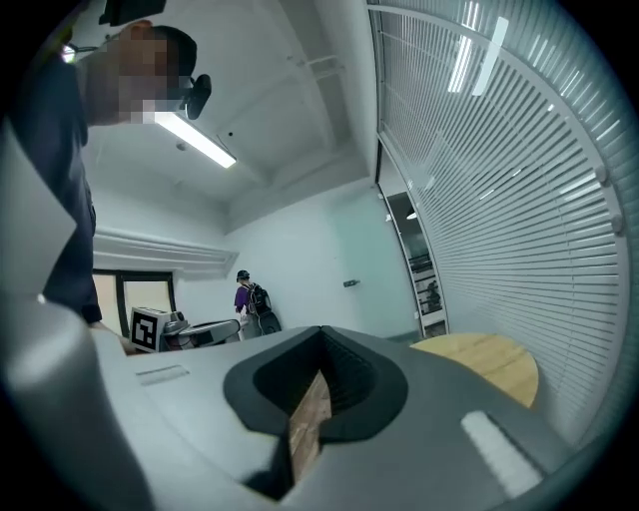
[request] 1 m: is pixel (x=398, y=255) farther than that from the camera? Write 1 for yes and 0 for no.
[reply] 1
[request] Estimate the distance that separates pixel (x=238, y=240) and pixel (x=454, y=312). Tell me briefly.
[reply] About 3.29 m.
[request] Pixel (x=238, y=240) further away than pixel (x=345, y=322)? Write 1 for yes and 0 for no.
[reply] 1
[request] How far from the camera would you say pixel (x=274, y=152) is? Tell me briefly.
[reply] Close to 2.24 m.
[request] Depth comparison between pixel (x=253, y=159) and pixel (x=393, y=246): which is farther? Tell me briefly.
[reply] That would be pixel (x=253, y=159).
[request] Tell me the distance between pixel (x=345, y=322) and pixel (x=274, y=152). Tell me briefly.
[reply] 2.97 m or so.
